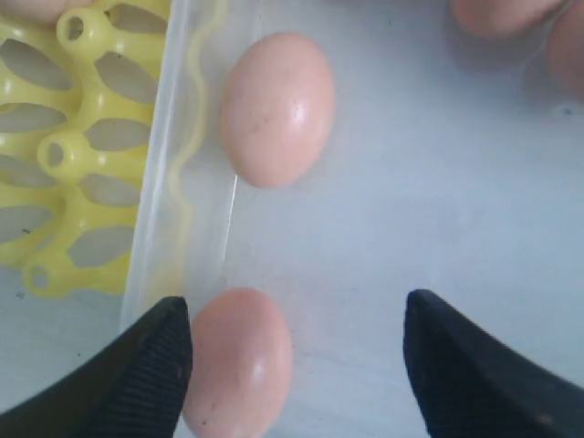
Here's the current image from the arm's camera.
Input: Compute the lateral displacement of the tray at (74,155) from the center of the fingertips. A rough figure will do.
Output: left by 0.08 m
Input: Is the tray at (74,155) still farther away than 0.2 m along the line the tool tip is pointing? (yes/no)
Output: no
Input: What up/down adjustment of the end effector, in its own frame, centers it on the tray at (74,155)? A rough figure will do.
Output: up by 0.03 m
